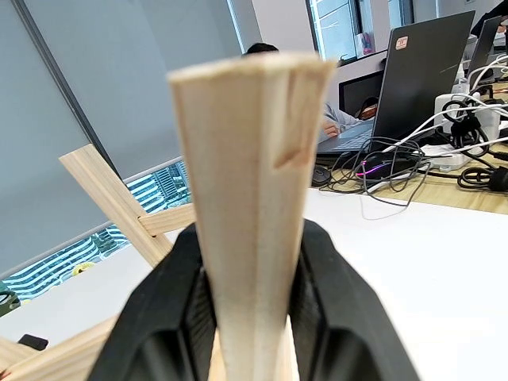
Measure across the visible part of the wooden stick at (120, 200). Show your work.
Physical size ≈ 2.7 cm
Edge pixels: (105, 213), (130, 193)
Apparent size = √((130 - 105)² + (213 - 193)²) = 32 px
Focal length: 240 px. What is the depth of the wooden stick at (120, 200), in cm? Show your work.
Distance = focal length · physical size / apparent size = 240 · 2.7 / 32 = 20.2 cm
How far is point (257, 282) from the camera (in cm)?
6.4
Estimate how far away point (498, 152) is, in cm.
42.3
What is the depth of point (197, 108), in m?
0.048
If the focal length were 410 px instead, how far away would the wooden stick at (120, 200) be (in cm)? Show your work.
Distance = focal length · physical size / apparent size = 410 · 2.7 / 32 = 34.6 cm
